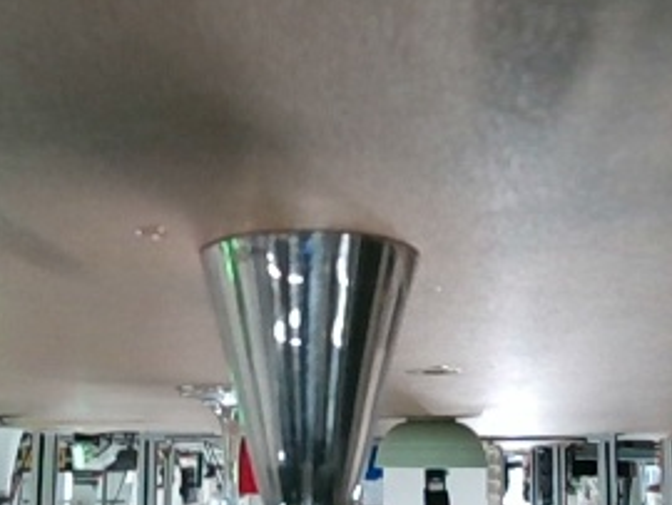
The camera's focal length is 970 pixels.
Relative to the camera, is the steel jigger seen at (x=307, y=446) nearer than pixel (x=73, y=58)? No
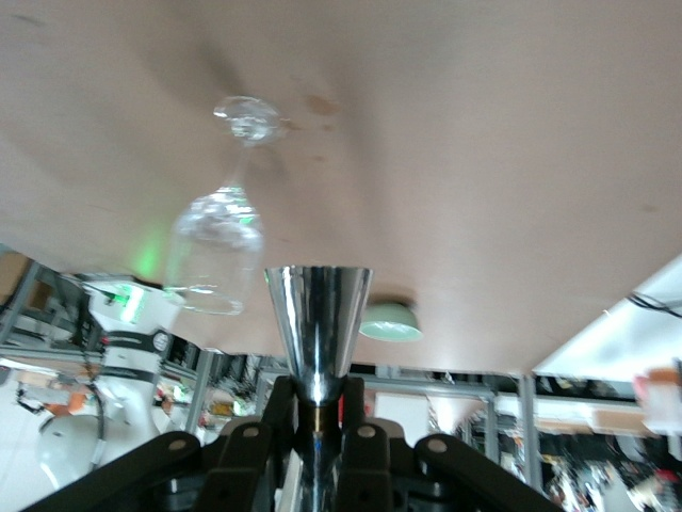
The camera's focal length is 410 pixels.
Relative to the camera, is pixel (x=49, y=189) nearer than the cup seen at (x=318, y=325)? No
